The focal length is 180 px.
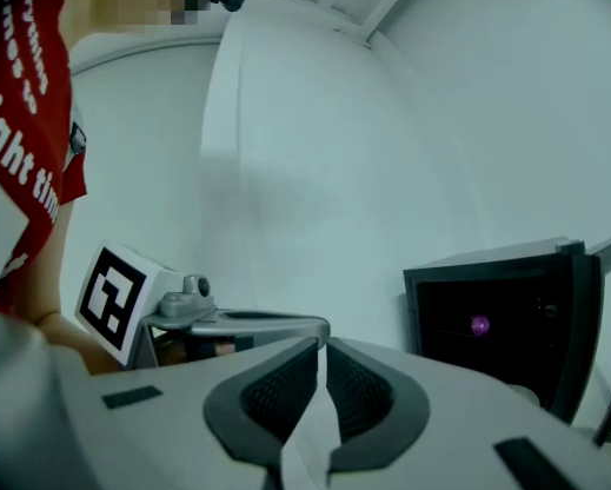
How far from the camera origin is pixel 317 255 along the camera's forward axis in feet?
1.524

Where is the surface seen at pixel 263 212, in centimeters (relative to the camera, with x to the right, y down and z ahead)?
(-10.5, -8.0, 43.6)

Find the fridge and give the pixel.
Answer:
[500,309]

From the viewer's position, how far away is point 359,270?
19.81 inches

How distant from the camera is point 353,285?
19.15 inches

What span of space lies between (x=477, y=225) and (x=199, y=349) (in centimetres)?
102.2

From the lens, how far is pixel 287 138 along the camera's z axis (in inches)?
19.95

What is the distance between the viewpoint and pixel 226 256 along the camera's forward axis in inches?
15.18

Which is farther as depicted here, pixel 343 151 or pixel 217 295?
pixel 343 151

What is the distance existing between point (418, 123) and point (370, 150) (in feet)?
1.905

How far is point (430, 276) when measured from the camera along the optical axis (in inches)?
13.75

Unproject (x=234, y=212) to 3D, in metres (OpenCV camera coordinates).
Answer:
(-0.168, -0.077, 0.411)

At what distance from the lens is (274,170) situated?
47.1 centimetres

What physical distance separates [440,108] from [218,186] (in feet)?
3.757

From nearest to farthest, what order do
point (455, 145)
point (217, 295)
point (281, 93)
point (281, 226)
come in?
1. point (217, 295)
2. point (281, 226)
3. point (281, 93)
4. point (455, 145)

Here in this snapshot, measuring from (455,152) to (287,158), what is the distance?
843mm

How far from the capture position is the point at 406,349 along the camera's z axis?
511 millimetres

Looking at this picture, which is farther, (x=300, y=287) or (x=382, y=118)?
(x=382, y=118)
